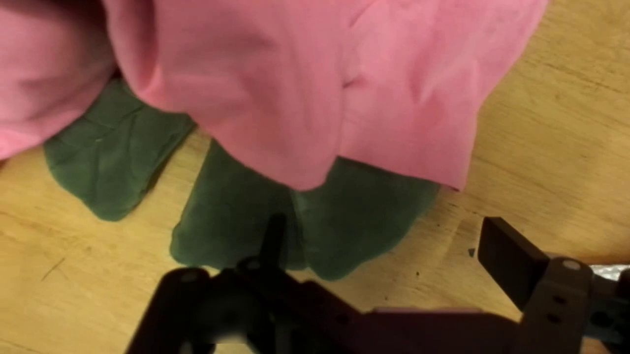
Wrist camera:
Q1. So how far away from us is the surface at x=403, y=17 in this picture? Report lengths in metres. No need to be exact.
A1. I'd say 0.13 metres.

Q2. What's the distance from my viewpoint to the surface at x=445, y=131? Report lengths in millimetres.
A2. That's 139 millimetres.

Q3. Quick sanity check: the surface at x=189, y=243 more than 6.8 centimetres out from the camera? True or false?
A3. true

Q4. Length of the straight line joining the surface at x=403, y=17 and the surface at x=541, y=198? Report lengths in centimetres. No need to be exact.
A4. I'd say 11 centimetres.

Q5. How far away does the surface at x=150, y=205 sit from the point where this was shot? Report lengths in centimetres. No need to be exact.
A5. Depth: 17 centimetres.

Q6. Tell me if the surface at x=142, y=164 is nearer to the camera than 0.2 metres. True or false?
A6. true

